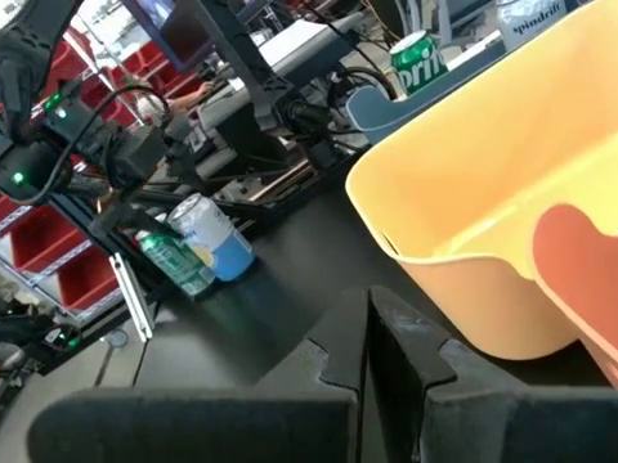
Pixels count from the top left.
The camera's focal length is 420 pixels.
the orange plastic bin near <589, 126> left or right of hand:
Right
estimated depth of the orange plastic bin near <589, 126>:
36.8 centimeters
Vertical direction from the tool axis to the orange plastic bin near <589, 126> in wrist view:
Up
